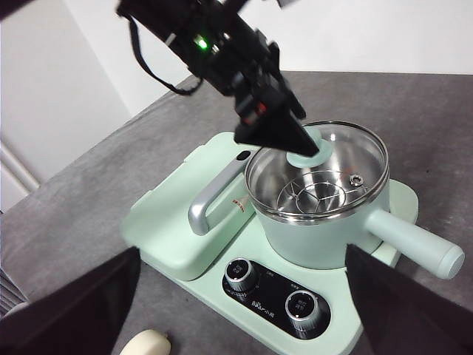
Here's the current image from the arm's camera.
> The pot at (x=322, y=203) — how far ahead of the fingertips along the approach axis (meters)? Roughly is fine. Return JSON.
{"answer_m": 0.21}
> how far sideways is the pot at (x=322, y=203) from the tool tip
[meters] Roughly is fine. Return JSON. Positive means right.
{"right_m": 0.08}
